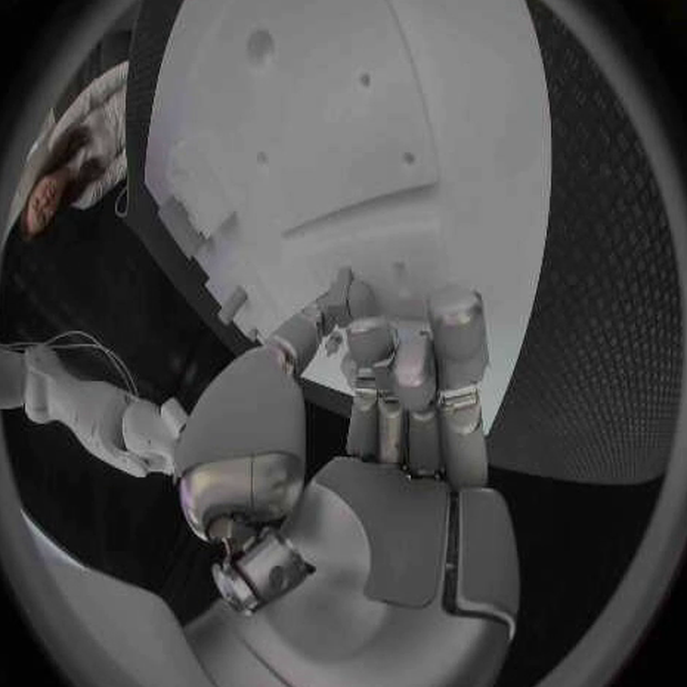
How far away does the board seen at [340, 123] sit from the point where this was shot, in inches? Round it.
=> 3 in
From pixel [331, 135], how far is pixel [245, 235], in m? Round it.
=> 0.12 m
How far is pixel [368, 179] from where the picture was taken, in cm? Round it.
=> 8 cm
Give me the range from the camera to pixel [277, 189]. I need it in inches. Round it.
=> 4 in
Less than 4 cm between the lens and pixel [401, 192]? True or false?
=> false
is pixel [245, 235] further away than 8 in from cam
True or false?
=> false
